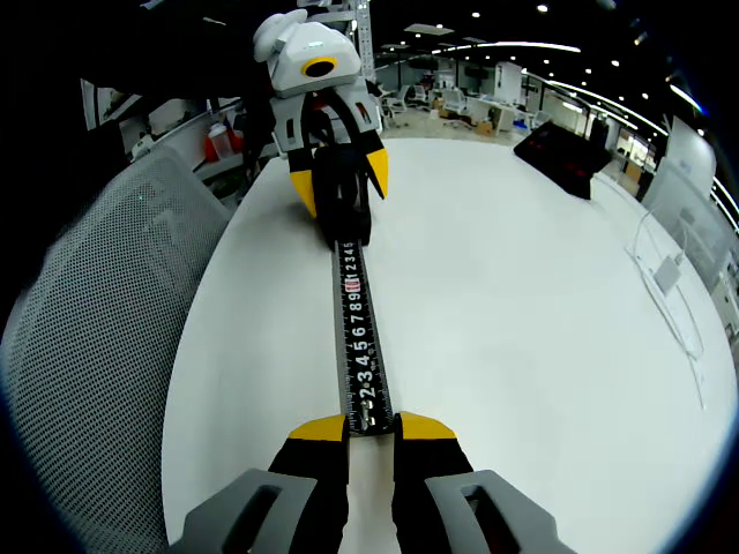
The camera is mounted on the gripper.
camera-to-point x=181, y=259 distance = 22.2 centimetres
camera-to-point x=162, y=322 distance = 17.7 centimetres
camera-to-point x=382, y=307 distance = 18.1 centimetres
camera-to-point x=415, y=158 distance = 39.3 centimetres
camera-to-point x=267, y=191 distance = 34.8 centimetres
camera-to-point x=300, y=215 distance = 28.1 centimetres
